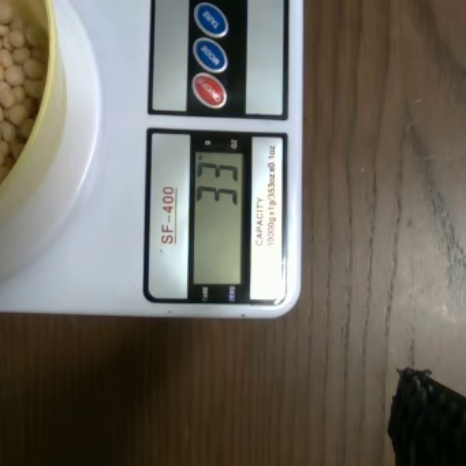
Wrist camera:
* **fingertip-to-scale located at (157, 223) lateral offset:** left 0.4 inches
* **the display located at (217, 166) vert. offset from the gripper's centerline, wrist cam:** up 0.9 inches
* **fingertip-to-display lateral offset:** right 0.5 inches
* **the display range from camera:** 6.9 inches
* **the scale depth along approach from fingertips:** 3.5 inches
